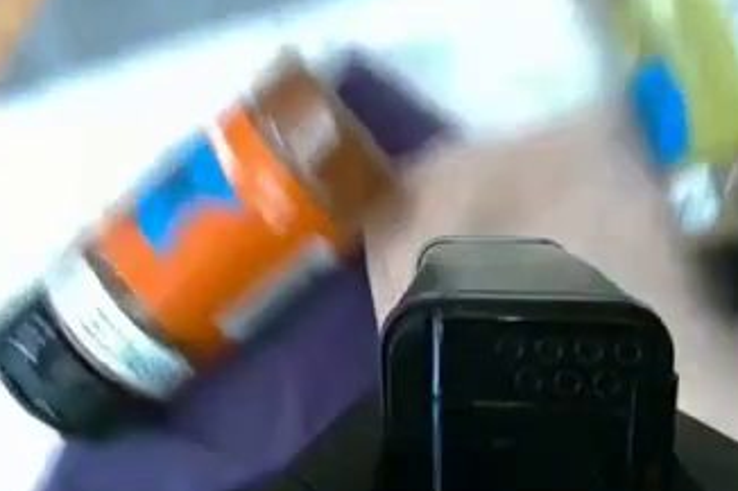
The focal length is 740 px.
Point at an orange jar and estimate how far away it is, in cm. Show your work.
Pixel: (238, 225)
Endpoints: (24, 402), (358, 121)
Size in the image = √((358 - 24)² + (402 - 121)²) = 436 px
Real size ≈ 10.4 cm
Depth = focal length · real size / size in the image = 740 · 10.4 / 436 = 17.7 cm
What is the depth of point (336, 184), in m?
0.166
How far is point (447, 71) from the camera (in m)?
0.198
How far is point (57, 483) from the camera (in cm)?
20.4
